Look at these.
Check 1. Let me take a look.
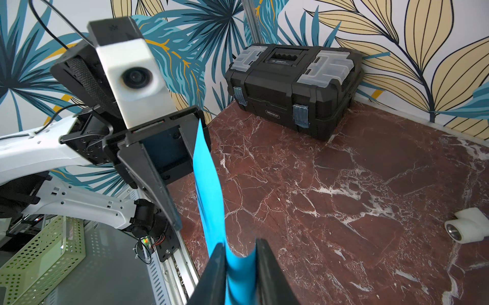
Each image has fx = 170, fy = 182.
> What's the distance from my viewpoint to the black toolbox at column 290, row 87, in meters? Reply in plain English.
The z-distance from the camera to the black toolbox at column 290, row 87 is 0.469 m.
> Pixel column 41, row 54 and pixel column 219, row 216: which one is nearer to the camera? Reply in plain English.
Pixel column 41, row 54 and pixel column 219, row 216 differ in depth, and the closer of them is pixel column 219, row 216.
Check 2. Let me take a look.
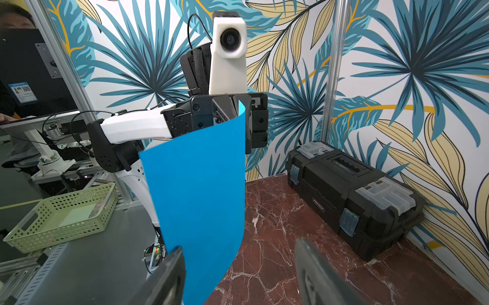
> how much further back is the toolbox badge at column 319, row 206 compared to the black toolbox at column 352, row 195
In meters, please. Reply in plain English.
Measured from the camera, the toolbox badge at column 319, row 206 sits behind the black toolbox at column 352, row 195 by 0.133 m.
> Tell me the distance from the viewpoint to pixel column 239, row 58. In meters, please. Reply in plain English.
Relative to the camera, pixel column 239, row 58 sits at a depth of 0.205 m.
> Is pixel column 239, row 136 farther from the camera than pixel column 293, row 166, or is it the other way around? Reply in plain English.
Between pixel column 239, row 136 and pixel column 293, row 166, the more distant from the lens is pixel column 293, row 166.
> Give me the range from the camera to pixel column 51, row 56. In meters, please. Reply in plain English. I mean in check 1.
Judging by eye, pixel column 51, row 56 is 0.465 m from the camera.
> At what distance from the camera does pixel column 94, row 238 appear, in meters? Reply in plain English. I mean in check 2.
Pixel column 94, row 238 appears at a camera distance of 0.667 m.
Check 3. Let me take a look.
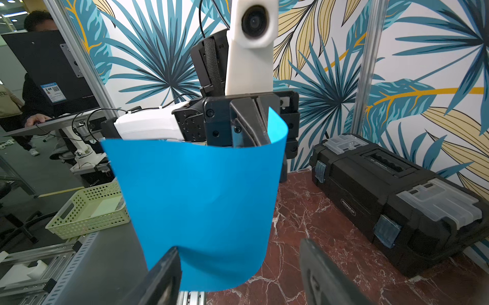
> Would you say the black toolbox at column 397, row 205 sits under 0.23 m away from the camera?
No.
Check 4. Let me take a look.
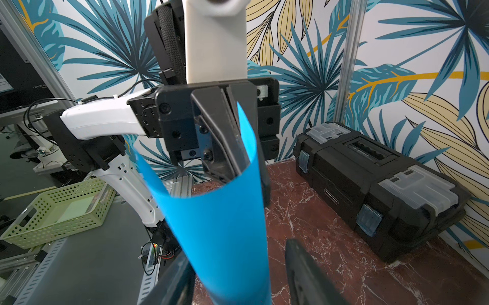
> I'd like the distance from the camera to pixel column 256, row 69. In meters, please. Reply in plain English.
The camera sees pixel column 256, row 69 at a depth of 0.636 m.
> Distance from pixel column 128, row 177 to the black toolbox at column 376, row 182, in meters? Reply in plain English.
From the black toolbox at column 376, row 182 to pixel column 128, row 177 it is 0.602 m.
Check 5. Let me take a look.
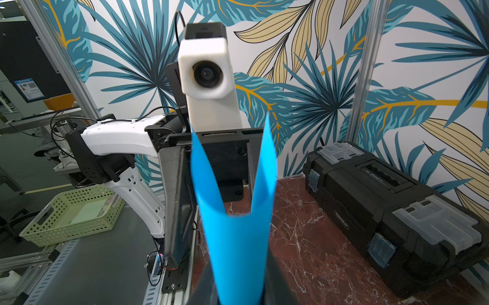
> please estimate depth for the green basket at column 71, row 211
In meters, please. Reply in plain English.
The distance from the camera to the green basket at column 71, row 211 is 0.789 m.
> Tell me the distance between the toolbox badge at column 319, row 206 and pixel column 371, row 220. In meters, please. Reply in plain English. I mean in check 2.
The distance of the toolbox badge at column 319, row 206 from pixel column 371, row 220 is about 0.194 m.
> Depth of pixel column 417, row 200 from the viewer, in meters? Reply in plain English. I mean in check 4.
The distance between the lens and pixel column 417, row 200 is 0.369 m.
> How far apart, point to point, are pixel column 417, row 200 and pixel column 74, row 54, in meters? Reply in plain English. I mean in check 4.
Measured point to point, pixel column 417, row 200 and pixel column 74, row 54 are 0.976 m apart.
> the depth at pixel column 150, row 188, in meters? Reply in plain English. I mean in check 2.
Measured from the camera, pixel column 150, row 188 is 0.069 m away.
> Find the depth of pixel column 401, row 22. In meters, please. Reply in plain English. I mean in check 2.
The estimated depth of pixel column 401, row 22 from the camera is 0.506 m.
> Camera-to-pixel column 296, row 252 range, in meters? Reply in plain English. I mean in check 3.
Pixel column 296, row 252 has a depth from the camera of 0.534 m.
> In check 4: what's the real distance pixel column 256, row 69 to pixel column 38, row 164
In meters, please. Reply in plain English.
Pixel column 38, row 164 lies at a distance from pixel column 256, row 69 of about 1.358 m.
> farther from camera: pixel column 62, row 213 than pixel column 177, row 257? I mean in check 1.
No.
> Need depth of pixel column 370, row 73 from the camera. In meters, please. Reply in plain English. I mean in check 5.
Pixel column 370, row 73 is at a depth of 0.640 m.
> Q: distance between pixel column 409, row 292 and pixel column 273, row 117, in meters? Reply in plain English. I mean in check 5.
Going straight from pixel column 409, row 292 to pixel column 273, row 117 covers 0.589 m.
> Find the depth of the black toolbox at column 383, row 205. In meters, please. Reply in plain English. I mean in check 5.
The black toolbox at column 383, row 205 is at a depth of 0.419 m.
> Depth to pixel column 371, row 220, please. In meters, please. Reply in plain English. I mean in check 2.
Pixel column 371, row 220 is at a depth of 0.454 m.
